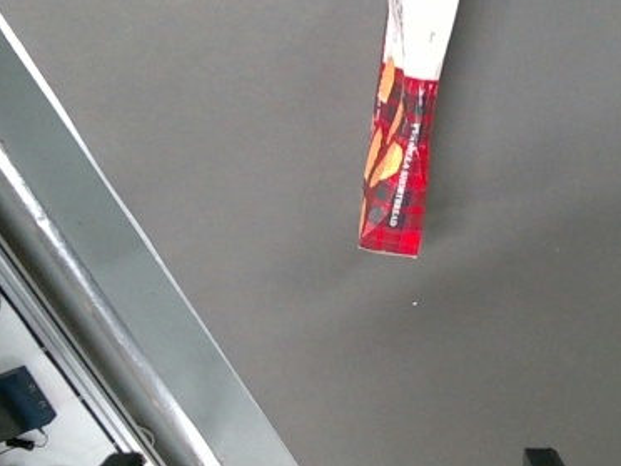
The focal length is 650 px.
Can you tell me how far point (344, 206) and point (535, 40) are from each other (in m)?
0.197

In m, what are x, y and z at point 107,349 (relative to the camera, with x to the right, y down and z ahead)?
(-0.407, 0.237, 1.351)

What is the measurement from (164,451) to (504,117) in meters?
1.170

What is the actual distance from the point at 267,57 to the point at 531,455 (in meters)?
0.422

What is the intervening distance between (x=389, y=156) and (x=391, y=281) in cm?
16.0

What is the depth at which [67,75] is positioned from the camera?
1.741 ft

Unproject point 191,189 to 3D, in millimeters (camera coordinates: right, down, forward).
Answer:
(-97, -36, 549)

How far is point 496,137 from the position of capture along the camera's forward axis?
19.95 inches

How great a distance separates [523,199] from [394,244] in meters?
0.145

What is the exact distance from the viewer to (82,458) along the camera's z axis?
4.680 ft

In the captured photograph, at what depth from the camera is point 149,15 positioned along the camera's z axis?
51.0cm

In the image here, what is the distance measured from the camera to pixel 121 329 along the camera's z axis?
52.24 inches

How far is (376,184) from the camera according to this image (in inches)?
17.18

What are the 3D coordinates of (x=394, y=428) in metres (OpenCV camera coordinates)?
(0.080, 0.184, 0.599)

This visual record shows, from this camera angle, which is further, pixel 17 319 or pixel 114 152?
pixel 17 319

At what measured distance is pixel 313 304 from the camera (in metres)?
0.569

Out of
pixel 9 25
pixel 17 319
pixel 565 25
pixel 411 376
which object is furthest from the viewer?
pixel 17 319

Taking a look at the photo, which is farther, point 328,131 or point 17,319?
point 17,319

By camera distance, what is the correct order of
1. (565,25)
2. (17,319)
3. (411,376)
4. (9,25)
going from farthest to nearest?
(17,319) > (411,376) > (9,25) > (565,25)

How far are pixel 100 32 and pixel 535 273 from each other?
0.399 m

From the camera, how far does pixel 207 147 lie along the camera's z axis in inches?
21.11

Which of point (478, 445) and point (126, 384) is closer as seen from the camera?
point (478, 445)

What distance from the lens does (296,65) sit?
50.9 cm
